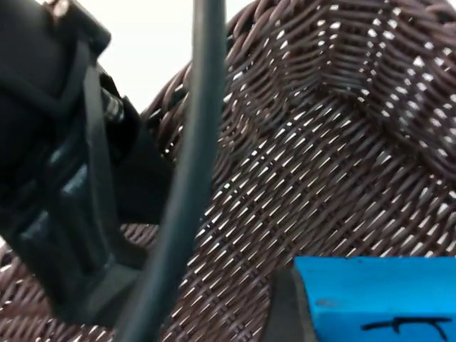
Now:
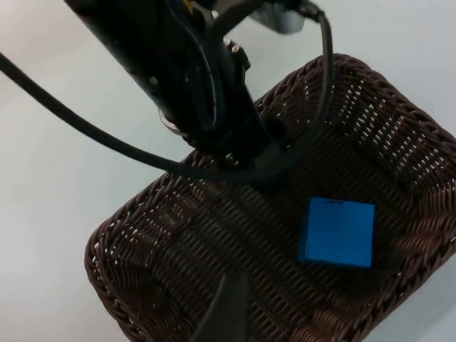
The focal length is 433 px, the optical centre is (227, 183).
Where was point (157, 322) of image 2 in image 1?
out of view
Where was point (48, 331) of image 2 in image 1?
out of view
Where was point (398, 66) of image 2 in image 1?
out of view
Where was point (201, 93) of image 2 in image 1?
moved
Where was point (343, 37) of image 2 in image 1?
out of view
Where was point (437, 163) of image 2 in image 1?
out of view
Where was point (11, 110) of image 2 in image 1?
out of view
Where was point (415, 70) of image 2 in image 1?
out of view
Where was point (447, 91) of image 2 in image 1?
out of view
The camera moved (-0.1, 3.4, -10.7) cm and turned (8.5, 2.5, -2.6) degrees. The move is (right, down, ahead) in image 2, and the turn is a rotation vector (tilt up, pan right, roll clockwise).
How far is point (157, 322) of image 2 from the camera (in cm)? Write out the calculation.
Same point in image 1: out of view, so can't triangulate
Estimated depth: about 34.4 cm
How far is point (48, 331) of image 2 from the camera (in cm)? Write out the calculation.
Same point in image 1: out of view, so can't triangulate
Estimated depth: about 39.2 cm
